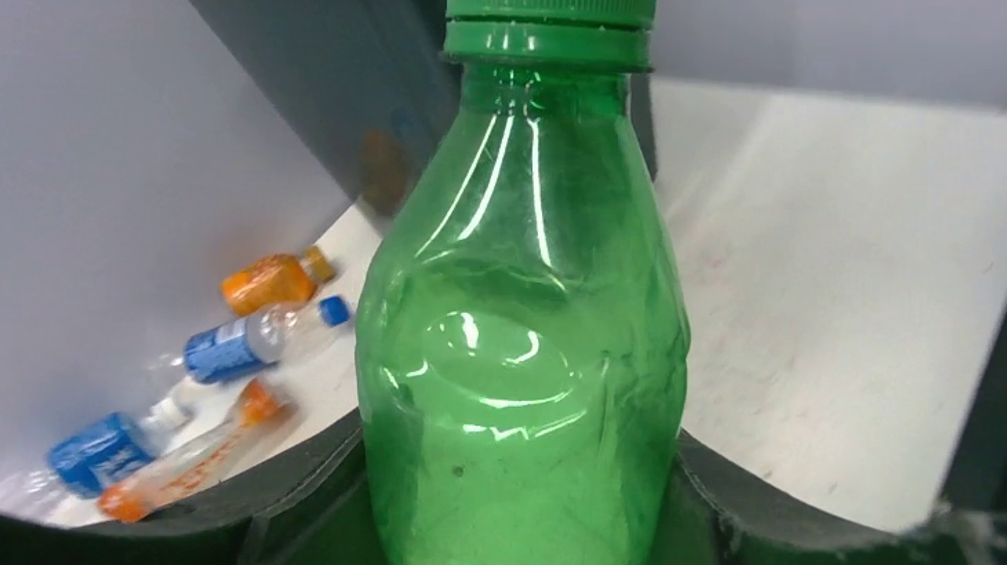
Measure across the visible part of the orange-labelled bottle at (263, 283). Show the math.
Actual size ≈ 11.8 cm
Endpoints: (224, 293), (333, 268)
Apparent size = √((333 − 224)² + (293 − 268)²) = 112 px
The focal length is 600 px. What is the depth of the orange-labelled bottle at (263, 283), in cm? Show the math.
Depth = focal length × actual size / apparent size = 600 × 11.8 / 112 = 63.2 cm
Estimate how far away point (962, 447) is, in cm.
39.6
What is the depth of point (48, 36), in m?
0.498
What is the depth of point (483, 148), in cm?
7.9
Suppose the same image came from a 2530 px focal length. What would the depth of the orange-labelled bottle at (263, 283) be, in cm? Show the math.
Depth = focal length × actual size / apparent size = 2530 × 11.8 / 112 = 266.6 cm
